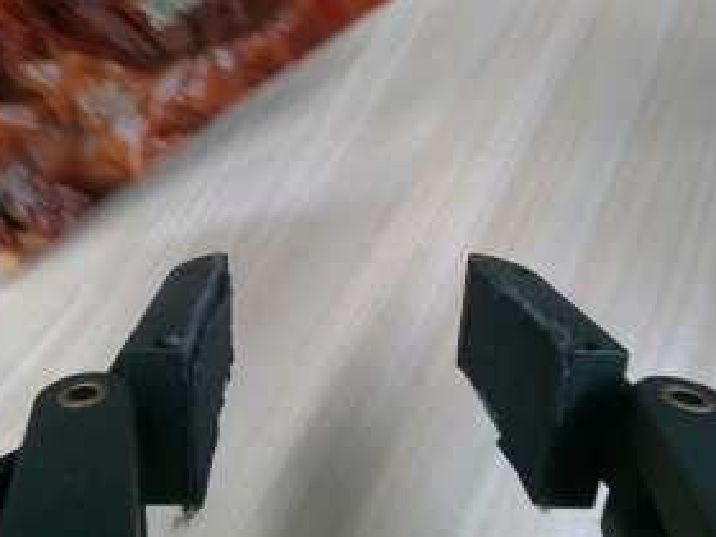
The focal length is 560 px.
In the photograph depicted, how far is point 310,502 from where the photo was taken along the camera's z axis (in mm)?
132

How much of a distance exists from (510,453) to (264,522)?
2.67 inches

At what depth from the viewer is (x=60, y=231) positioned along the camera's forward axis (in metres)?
0.16

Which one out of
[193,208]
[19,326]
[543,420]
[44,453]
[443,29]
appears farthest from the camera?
[443,29]

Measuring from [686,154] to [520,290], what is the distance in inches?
5.29

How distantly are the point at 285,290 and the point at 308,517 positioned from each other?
0.198 ft

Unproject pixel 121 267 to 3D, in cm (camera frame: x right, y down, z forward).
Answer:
(-7.1, 0.0, 15.9)

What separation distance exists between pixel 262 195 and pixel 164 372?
0.11m

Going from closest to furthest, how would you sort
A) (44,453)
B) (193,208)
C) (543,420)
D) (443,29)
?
1. (44,453)
2. (543,420)
3. (193,208)
4. (443,29)

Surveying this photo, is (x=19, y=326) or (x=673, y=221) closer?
(x=19, y=326)

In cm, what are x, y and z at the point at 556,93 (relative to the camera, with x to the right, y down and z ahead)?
(6.8, -6.1, 20.1)

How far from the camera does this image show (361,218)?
0.17m

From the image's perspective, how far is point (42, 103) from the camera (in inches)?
5.32

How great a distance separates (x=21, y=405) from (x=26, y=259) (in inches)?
1.73

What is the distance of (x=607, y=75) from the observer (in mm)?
206

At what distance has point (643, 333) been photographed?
6.23 inches

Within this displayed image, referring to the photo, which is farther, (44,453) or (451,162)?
(451,162)

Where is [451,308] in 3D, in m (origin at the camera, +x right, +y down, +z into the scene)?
(0.025, 0.011, 0.159)

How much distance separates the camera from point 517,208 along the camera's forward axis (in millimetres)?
176

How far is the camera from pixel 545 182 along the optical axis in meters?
0.18

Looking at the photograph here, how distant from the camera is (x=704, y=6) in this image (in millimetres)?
227

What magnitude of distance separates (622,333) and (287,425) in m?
0.09

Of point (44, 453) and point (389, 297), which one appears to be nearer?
point (44, 453)
